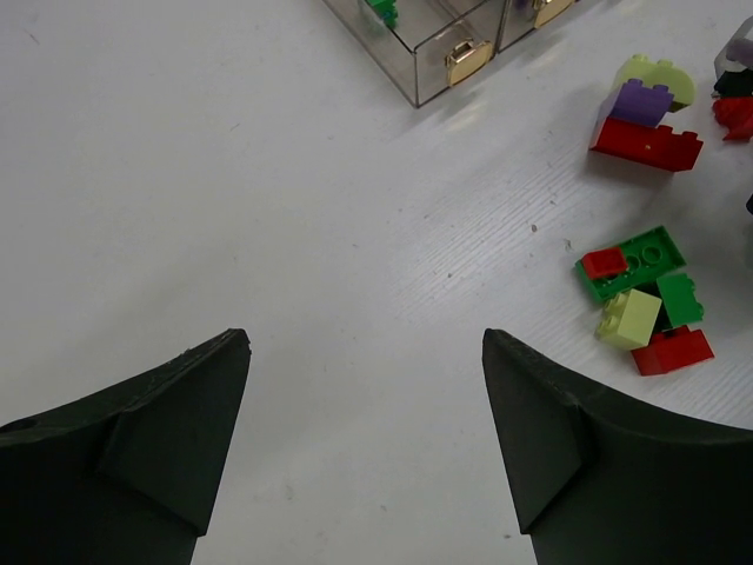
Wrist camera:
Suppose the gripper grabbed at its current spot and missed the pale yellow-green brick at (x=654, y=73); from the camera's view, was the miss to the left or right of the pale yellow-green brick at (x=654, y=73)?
left

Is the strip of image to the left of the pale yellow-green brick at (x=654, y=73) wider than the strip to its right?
yes

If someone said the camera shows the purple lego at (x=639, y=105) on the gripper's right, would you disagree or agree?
agree

